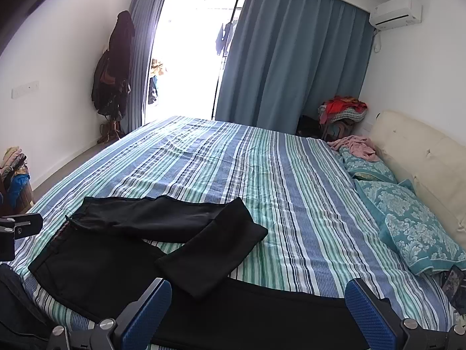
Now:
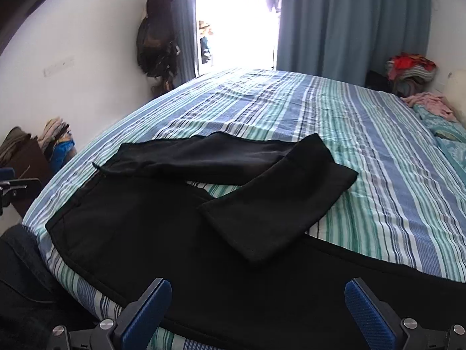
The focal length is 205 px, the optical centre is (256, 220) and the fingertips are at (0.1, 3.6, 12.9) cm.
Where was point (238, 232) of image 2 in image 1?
[184, 278]
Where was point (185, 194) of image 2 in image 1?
[143, 251]
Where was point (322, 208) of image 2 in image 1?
[239, 259]
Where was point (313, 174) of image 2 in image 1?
[234, 233]
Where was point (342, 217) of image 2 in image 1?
[255, 263]
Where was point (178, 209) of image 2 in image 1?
[141, 262]
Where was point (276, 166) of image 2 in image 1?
[207, 229]
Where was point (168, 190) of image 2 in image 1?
[131, 247]
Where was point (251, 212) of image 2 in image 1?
[191, 264]
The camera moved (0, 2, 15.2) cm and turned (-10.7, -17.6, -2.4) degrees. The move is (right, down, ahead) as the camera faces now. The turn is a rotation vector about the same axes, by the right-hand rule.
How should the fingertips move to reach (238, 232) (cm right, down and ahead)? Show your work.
Same point in image 1: (184, 278)
Lens distortion: too large to triangulate
Depth: about 26.5 cm
Right of the camera = (x - centre x) * depth / focal length = (238 - 256) * 26.5 / 205 = -2.3 cm
Down from the camera = (y - centre y) * depth / focal length = (232 - 220) * 26.5 / 205 = 1.6 cm
From the fingertips = (right, down, depth) - fingertips = (-2.3, 1.6, 26.5) - (0.1, 3.6, 12.9) = (-2.4, -2.0, 13.6) cm
Between the fingers? no
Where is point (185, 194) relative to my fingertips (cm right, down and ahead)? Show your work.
Same point in image 1: (143, 251)
Lens distortion: too large to triangulate
Depth: about 32.0 cm
Right of the camera: about -11.8 cm
Down from the camera: about -4.2 cm
From the fingertips = (right, down, depth) - fingertips = (-11.8, -4.2, 32.0) - (0.1, 3.6, 12.9) = (-11.9, -7.8, 19.1) cm
Between the fingers? no
